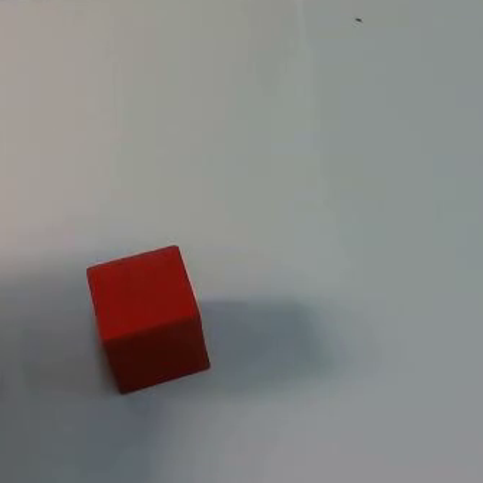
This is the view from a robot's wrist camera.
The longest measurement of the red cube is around 7cm.
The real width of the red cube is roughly 5cm.
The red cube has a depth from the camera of 44cm.
